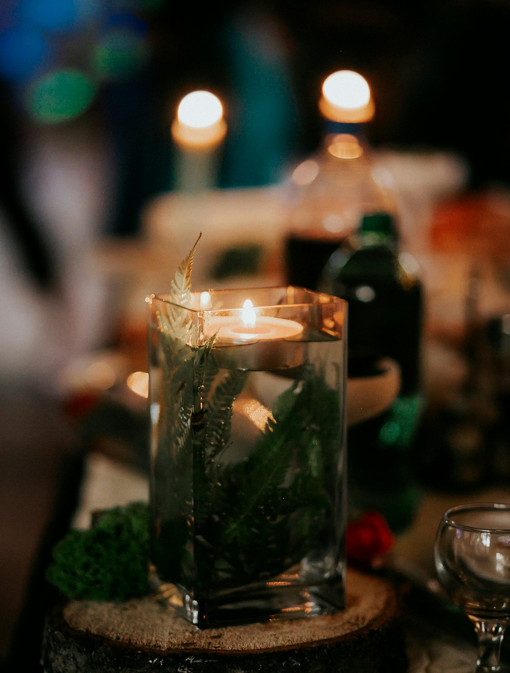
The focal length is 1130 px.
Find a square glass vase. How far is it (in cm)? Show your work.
Location: (249, 453)
Edge pixels: (246, 289), (249, 620)
Size in the image = sqrt((249 - 246)^2 + (620 - 289)^2) = 331 px
True size ≈ 15.2 cm
Depth = focal length * true size / size in the image = 1130 * 15.2 / 331 = 51.9 cm
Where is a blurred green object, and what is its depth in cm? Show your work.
Location: (104, 557)
Edge pixels: (59, 590), (147, 525)
Size in the image = sqrt((147 - 59)^2 + (590 - 525)^2) = 109 px
True size ≈ 5.3 cm
Depth = focal length * true size / size in the image = 1130 * 5.3 / 109 = 54.9 cm
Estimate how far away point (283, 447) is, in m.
0.514
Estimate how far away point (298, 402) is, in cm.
51.6
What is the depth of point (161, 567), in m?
0.540
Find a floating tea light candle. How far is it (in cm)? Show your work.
Location: (250, 327)
Edge pixels: (205, 328), (302, 326)
Size in the image = sqrt((302 - 205)^2 + (328 - 326)^2) = 97 px
True size ≈ 4.3 cm
Depth = focal length * true size / size in the image = 1130 * 4.3 / 97 = 50.1 cm
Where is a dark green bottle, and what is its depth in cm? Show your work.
Location: (368, 344)
Edge pixels: (374, 215), (393, 529)
Size in the image = sqrt((393 - 374)^2 + (529 - 215)^2) = 315 px
True size ≈ 19.1 cm
Depth = focal length * true size / size in the image = 1130 * 19.1 / 315 = 68.5 cm
